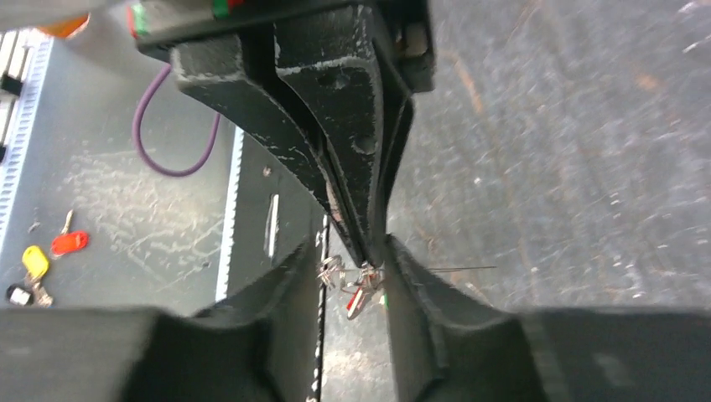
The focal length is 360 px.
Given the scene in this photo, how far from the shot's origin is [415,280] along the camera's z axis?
0.318 feet

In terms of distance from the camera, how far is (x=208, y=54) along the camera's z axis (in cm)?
8.6

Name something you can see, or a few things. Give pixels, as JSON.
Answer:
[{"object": "keyring", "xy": [341, 280]}]

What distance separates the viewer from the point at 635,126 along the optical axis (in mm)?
366

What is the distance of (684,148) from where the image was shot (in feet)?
1.155

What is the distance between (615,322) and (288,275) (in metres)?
0.080

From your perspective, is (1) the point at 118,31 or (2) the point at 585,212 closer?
(2) the point at 585,212

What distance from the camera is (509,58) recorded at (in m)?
0.409

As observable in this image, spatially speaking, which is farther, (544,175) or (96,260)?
(96,260)

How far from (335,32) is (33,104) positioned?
67.7 centimetres

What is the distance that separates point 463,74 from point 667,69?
0.668 feet

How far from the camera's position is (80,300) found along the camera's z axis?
0.452 meters

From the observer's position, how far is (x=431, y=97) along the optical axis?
16.45 inches

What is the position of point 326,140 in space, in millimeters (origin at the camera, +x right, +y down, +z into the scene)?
(-9, -21, 120)

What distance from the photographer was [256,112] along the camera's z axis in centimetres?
10.3

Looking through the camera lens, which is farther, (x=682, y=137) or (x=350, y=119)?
(x=682, y=137)

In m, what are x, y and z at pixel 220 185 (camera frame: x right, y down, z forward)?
(-0.164, -0.021, 0.447)

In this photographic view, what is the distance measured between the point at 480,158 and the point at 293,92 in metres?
0.325
